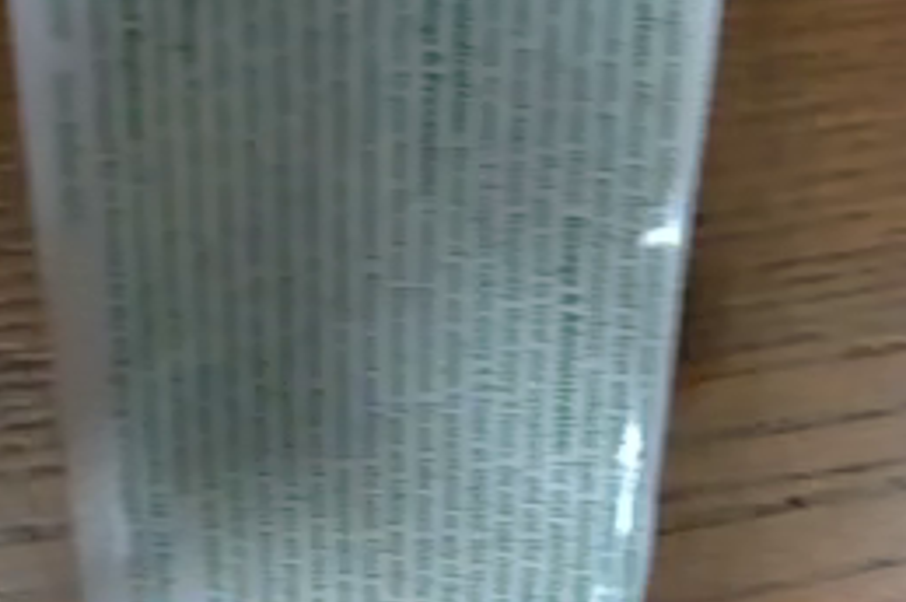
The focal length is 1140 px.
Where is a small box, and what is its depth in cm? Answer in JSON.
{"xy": [365, 355], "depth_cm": 9.0}
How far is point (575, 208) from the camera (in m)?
0.086
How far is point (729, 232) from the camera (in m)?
0.116
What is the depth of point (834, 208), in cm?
11.6
